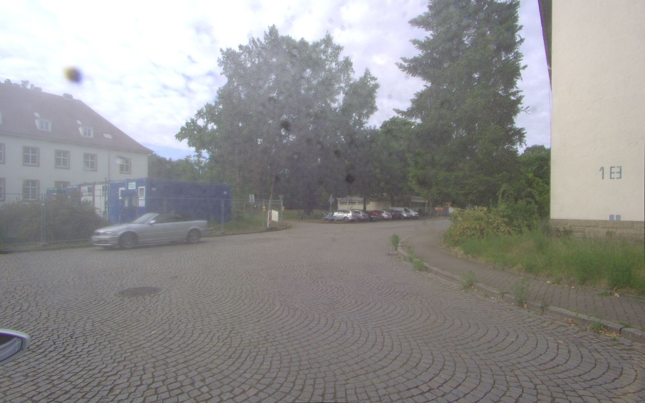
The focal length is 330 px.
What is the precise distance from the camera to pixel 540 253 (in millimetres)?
8295

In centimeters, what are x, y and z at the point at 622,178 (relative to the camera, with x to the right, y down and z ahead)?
(1142, -108, 1258)

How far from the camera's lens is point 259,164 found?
127 feet

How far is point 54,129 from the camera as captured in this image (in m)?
41.2

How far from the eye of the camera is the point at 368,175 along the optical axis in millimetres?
53647

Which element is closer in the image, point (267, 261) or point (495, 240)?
point (267, 261)

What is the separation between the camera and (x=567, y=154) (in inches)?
535

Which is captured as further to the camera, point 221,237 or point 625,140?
point 221,237

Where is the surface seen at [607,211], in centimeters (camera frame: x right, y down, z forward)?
(1108, 13, 1284)

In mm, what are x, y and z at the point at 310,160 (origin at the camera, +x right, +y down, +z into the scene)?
(-1360, -5183, 37793)

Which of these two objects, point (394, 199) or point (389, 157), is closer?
point (389, 157)

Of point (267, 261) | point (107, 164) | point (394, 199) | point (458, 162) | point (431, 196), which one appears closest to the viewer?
point (267, 261)

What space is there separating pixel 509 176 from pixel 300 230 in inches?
498

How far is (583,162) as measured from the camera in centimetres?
1329

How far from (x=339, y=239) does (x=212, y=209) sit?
10.1 meters

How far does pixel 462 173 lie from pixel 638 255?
8708 millimetres

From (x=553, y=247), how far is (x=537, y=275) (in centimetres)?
217

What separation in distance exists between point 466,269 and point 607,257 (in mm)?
2863

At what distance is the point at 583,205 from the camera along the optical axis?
13285 millimetres

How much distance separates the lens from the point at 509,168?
50.2 ft

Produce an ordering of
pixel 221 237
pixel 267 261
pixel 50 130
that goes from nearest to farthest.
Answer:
pixel 267 261 < pixel 221 237 < pixel 50 130

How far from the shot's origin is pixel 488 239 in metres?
11.7

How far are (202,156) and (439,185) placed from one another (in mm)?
65877
